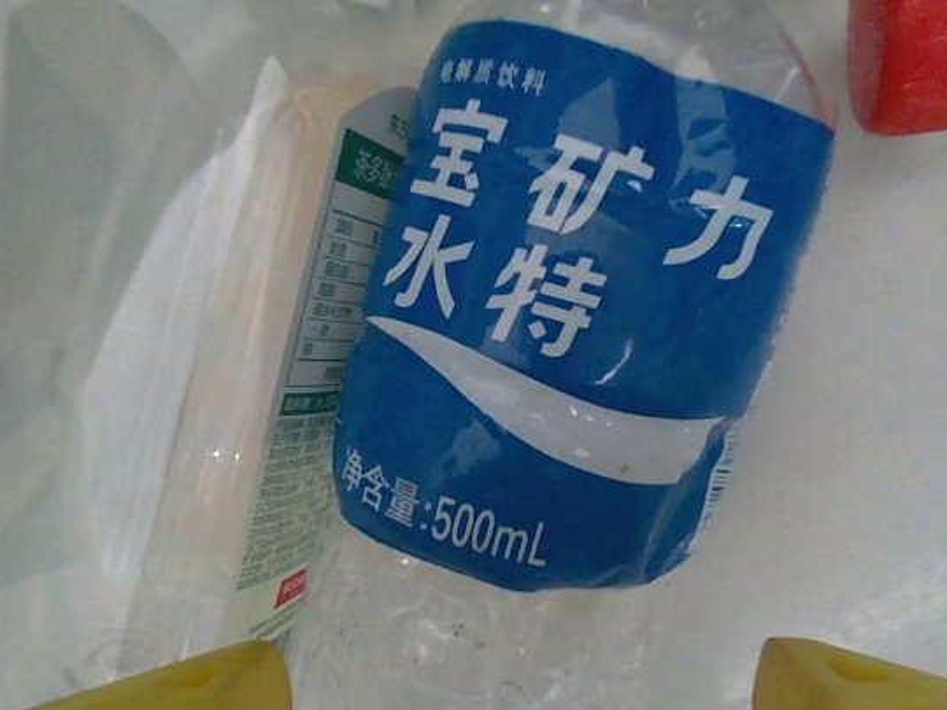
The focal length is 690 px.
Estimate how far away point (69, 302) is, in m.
0.172
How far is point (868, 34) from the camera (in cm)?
9.6
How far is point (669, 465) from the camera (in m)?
0.085
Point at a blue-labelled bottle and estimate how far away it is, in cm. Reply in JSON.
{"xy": [611, 179], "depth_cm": 7.8}
